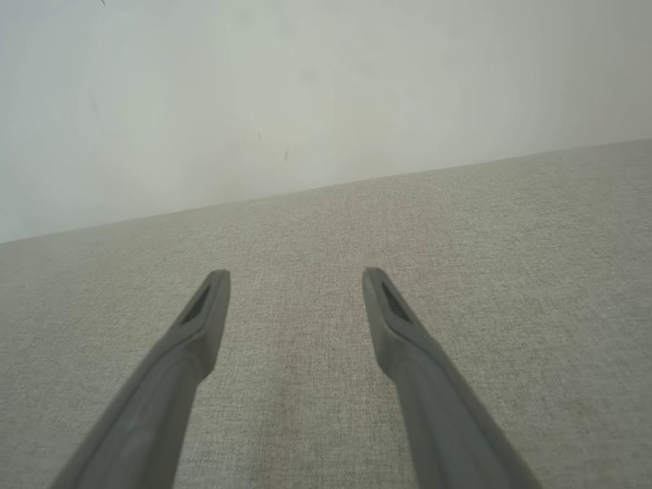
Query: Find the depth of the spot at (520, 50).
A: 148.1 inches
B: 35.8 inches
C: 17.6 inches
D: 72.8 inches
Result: C: 17.6 inches
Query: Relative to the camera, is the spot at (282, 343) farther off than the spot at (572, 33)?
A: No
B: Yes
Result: A: No
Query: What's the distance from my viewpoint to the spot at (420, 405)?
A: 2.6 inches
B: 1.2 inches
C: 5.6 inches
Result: A: 2.6 inches
